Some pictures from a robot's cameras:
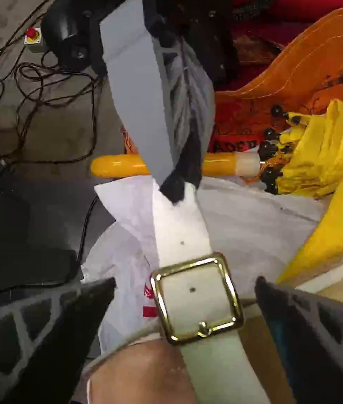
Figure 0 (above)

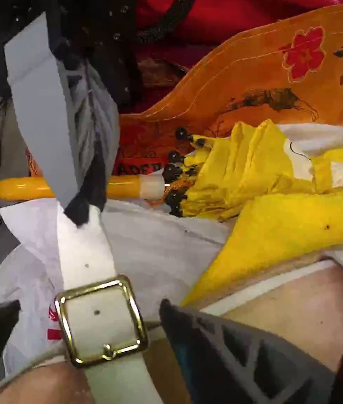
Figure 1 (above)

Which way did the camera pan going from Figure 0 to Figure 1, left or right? Right
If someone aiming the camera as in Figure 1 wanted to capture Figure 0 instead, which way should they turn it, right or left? Left
